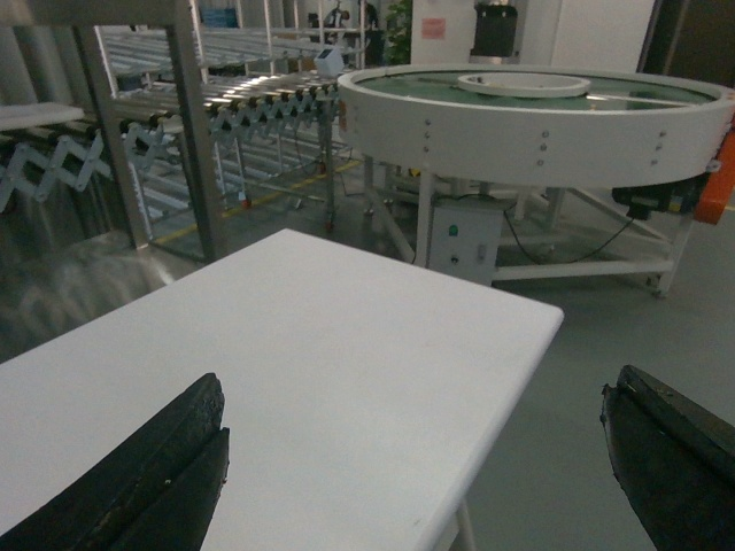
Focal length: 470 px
For the surface at (248, 124) versus the surface at (169, 429), the deeper object is the surface at (248, 124).
The photo places the extendable roller conveyor located at (230, 115) at a depth of 190 cm.
The surface at (63, 164) has a depth from the camera of 139 cm.
The extendable roller conveyor located at (230, 115) and the surface at (188, 118) sit about 99 cm from each other.
